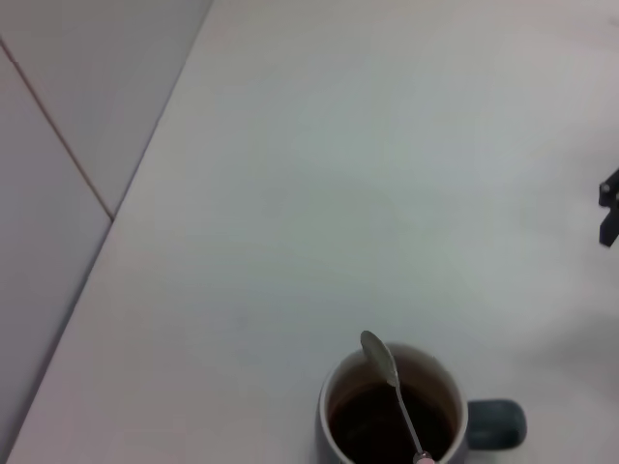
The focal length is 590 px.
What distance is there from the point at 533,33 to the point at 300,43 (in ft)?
0.787

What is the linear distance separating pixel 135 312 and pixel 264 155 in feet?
0.612

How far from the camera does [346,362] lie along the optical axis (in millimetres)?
338

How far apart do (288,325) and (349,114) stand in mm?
228

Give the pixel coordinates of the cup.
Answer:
[395,411]

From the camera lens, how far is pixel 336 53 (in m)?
0.622

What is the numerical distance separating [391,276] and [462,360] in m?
0.083

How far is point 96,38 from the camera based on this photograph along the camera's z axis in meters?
0.464

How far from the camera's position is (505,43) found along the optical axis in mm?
603

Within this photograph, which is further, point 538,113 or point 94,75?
point 538,113

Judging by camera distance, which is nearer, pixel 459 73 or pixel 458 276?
pixel 458 276

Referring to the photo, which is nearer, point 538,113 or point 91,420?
point 91,420

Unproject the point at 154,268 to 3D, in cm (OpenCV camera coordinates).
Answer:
(-12.4, 2.8, 49.1)

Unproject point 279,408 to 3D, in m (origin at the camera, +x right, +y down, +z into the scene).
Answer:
(-0.017, 0.122, 0.412)

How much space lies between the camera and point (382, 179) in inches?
20.43

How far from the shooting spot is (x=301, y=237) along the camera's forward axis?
1.617ft

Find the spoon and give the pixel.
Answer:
[379,357]

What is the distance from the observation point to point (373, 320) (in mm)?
442

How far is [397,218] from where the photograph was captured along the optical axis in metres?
0.493
